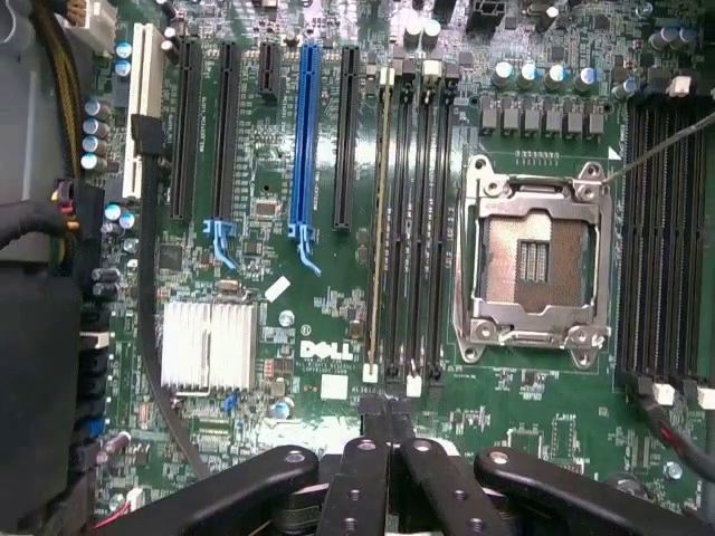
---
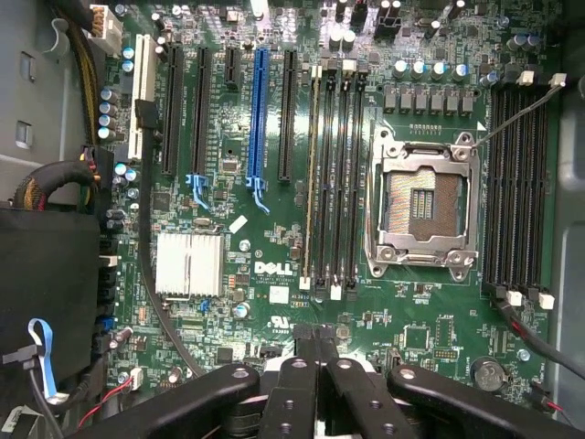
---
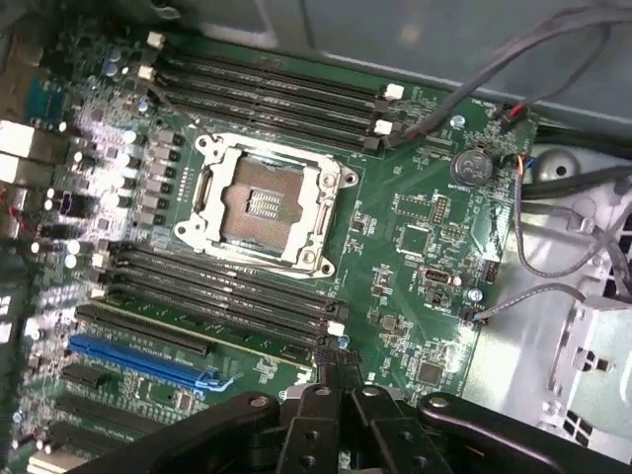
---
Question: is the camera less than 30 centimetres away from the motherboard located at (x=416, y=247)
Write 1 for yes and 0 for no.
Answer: 1

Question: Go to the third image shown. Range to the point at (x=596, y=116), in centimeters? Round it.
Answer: 21

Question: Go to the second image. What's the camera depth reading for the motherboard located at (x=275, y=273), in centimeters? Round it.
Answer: 25

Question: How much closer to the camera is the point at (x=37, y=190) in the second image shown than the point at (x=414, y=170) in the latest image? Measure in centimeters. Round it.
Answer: 4

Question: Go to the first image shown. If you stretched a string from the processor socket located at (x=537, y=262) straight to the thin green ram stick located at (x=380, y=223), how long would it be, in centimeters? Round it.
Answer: 8

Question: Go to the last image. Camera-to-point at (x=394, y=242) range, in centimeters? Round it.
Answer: 23

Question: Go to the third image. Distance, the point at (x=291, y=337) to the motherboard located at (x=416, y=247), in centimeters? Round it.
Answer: 9

